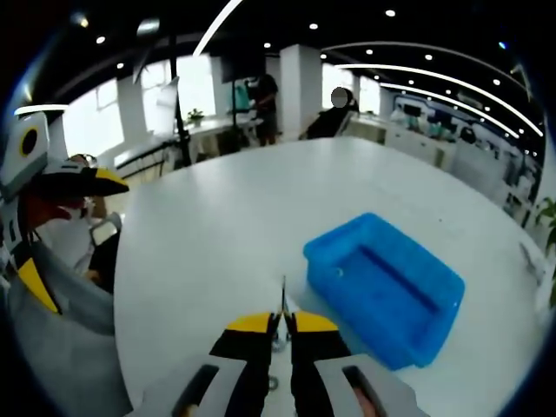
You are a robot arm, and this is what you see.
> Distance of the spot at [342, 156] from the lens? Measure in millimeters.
632 mm
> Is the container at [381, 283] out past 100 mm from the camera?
yes
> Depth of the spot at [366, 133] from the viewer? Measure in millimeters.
2921 mm
